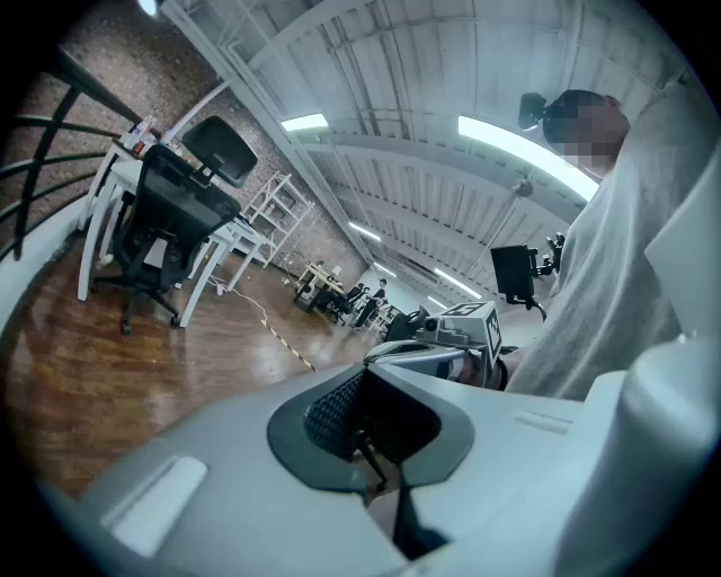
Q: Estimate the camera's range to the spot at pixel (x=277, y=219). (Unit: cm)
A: 376 cm
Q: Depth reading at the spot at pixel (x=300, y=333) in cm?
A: 228 cm
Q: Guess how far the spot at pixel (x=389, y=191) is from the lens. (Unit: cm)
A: 320 cm
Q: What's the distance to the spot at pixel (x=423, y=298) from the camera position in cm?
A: 479 cm
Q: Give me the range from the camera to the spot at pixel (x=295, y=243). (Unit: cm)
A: 473 cm
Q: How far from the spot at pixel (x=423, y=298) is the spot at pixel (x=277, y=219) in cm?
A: 445 cm
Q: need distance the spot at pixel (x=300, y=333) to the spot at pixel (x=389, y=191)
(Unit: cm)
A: 311 cm
